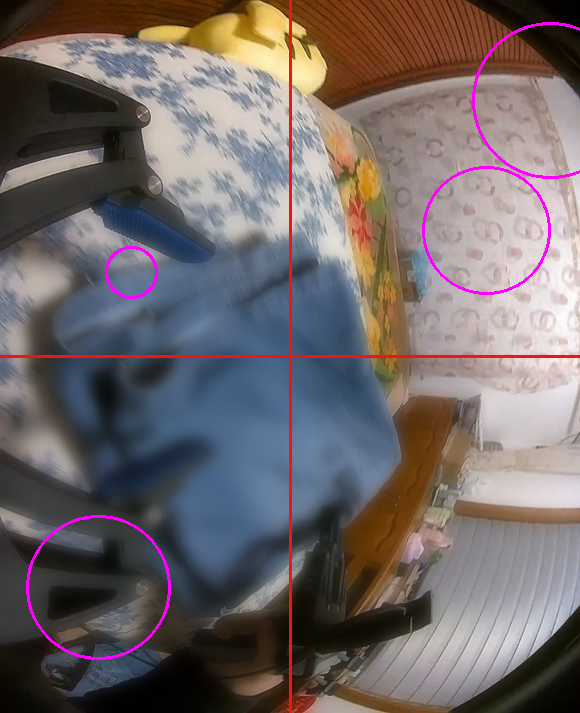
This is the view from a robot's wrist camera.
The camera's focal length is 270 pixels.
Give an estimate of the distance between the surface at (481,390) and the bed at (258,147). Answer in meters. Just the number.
2.272
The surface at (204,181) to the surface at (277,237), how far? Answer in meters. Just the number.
0.092
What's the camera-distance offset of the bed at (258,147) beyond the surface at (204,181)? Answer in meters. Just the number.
0.037
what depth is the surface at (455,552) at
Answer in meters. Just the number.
1.090
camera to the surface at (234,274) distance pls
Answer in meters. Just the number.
0.186
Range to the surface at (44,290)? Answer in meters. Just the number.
0.111
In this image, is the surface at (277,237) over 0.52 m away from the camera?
no
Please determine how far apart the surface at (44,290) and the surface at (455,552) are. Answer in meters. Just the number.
2.039
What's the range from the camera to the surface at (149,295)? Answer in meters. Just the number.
0.144
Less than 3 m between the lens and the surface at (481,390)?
yes
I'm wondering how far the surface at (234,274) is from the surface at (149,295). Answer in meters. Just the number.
0.064
